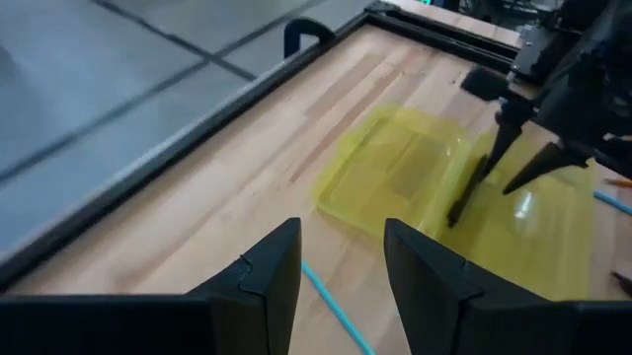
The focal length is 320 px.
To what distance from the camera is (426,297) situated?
0.075 meters

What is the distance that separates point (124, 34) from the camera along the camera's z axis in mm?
2153

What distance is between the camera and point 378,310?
31.3 centimetres

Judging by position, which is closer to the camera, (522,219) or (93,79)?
(522,219)

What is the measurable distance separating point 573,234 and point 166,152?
50.9cm

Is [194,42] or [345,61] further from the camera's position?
[194,42]

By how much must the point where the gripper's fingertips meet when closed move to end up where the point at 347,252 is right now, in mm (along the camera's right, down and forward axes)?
(21, 60, 240)

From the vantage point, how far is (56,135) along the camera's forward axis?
1.566m

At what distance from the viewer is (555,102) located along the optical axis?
259 mm

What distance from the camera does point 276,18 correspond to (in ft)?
7.688

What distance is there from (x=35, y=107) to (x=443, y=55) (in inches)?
80.62

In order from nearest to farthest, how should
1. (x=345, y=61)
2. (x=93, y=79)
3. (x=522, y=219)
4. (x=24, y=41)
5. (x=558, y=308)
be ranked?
(x=558, y=308) < (x=522, y=219) < (x=345, y=61) < (x=93, y=79) < (x=24, y=41)

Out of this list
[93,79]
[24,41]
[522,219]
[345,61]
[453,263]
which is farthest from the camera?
[24,41]

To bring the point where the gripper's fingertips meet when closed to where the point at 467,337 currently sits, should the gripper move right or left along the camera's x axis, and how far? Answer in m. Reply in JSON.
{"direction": "right", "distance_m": 0.017}

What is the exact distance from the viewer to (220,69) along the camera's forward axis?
1.934 metres

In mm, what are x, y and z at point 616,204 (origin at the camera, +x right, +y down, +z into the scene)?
(382, 31, 405)

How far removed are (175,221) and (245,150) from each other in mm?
131

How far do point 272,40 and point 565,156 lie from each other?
6.997ft

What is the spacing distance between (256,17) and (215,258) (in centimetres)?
241.3

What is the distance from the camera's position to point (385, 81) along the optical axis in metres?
0.550

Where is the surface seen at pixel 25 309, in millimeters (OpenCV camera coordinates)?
(-32, 14, 35)

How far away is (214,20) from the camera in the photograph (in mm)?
2298

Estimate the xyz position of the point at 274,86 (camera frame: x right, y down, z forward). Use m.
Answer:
(-0.072, -0.153, 0.519)

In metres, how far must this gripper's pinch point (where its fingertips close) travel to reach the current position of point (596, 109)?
0.253

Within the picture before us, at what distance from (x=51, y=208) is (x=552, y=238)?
1679mm

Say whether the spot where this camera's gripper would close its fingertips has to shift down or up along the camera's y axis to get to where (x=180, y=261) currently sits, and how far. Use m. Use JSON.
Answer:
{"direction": "down", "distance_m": 0.066}
